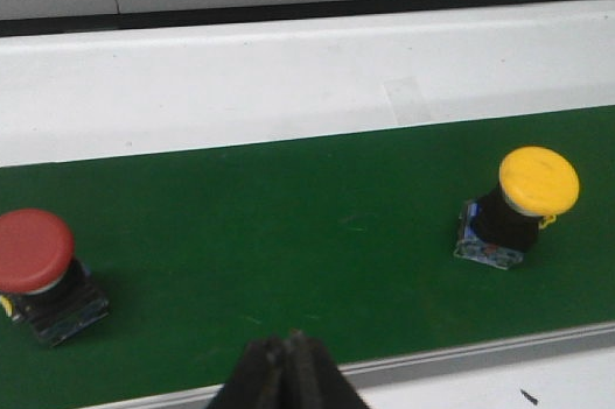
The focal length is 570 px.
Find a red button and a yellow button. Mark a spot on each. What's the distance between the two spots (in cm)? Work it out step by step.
Red button: pixel (26, 247), depth ~ 24.4 cm
Yellow button: pixel (539, 181), depth ~ 28.0 cm
Difference across the image ~ 23.6 cm
Depth difference = 28.0 - 24.4 = 3.6 cm
Straight-line distance = sqrt(difference across the image**2 + depth difference**2) = sqrt(23.6**2 + 3.6**2) = 23.9 cm
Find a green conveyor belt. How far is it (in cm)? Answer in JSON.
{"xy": [217, 248], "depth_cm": 32.2}
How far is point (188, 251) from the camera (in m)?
0.319
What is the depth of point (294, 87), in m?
0.466
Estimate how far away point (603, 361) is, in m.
0.384
